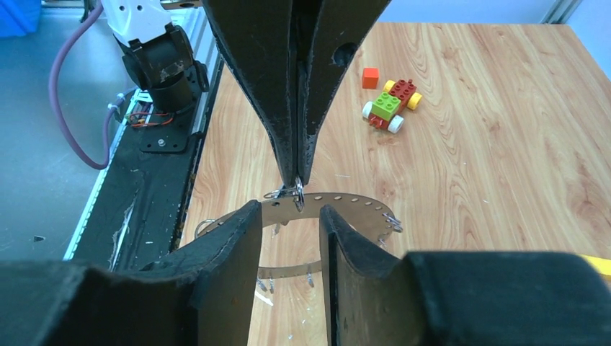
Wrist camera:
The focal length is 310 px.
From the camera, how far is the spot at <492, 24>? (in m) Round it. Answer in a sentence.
The distance between the lens and the spot at <492, 24> is 0.65 meters.
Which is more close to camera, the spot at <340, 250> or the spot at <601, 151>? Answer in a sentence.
Comparing the spot at <340, 250> and the spot at <601, 151>, the smaller distance from the camera belongs to the spot at <340, 250>.
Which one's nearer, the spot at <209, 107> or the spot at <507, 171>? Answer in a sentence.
Of the spot at <209, 107> and the spot at <507, 171>, the camera is closer to the spot at <507, 171>.
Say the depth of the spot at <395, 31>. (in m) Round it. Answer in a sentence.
The spot at <395, 31> appears at a camera distance of 0.64 meters.
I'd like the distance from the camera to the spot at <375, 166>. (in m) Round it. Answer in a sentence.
The z-distance from the camera to the spot at <375, 166> is 0.46 meters.
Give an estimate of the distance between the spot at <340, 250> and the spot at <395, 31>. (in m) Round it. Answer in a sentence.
The spot at <395, 31> lies at a distance from the spot at <340, 250> of about 0.66 meters.
